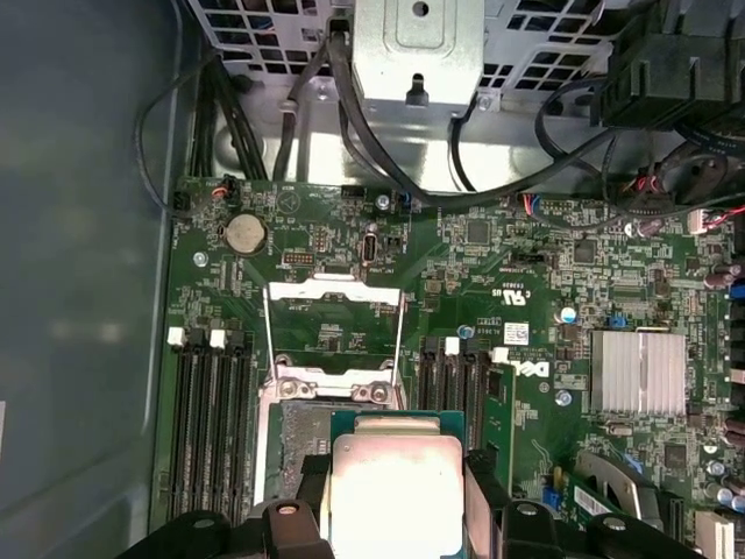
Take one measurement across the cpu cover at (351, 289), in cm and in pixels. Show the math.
Actual size ≈ 6.9 cm
Edges: (268, 285), (399, 292)
Size in pixels = √((399 − 268)² + (292 − 285)²) = 131 px
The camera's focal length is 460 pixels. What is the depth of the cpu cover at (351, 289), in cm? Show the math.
Depth = focal length × actual size / size in pixels = 460 × 6.9 / 131 = 24.2 cm
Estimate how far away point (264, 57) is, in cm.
24.1
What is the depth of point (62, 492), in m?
0.17
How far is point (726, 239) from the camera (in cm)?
25.0
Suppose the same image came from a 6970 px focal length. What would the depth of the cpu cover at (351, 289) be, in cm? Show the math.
Depth = focal length × actual size / size in pixels = 6970 × 6.9 / 131 = 367.1 cm
